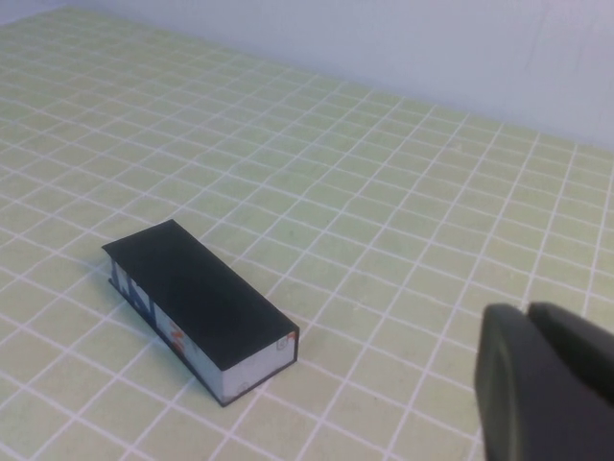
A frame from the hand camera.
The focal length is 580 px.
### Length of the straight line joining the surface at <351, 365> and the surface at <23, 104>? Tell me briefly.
Somewhere around 592 mm.

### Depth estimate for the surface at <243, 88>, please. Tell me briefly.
Depth: 863 mm.

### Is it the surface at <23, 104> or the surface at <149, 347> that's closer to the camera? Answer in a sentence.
The surface at <149, 347> is in front.

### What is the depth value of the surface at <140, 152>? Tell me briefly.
688 mm, roughly.

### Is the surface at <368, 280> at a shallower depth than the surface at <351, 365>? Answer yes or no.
No

